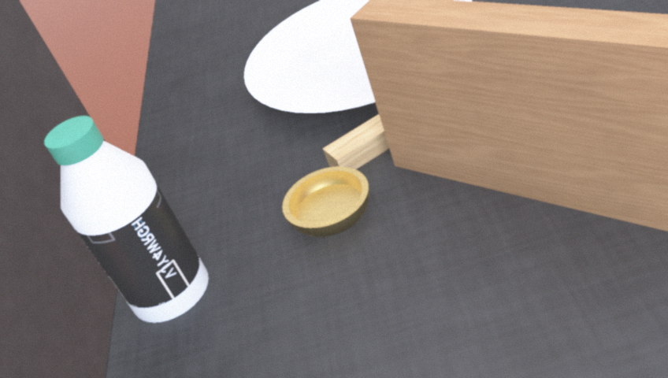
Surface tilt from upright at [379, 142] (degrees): 0 deg
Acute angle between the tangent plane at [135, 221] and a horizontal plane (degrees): 89 deg
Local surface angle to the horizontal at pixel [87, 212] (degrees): 61 deg
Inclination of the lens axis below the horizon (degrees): 38 deg
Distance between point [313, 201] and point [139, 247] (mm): 136 mm
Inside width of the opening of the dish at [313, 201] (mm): 54 mm
